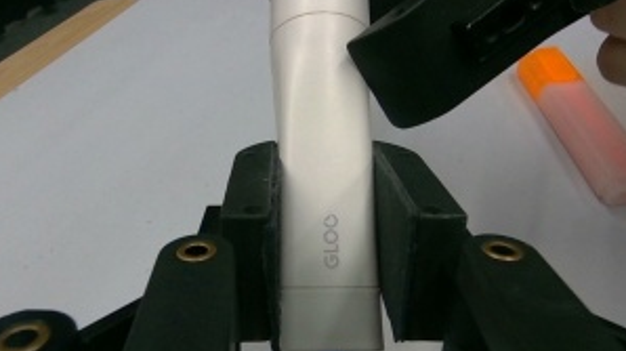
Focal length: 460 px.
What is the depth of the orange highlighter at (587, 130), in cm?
22.2
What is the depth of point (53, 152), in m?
0.297
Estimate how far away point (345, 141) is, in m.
0.092
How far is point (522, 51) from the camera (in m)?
0.094
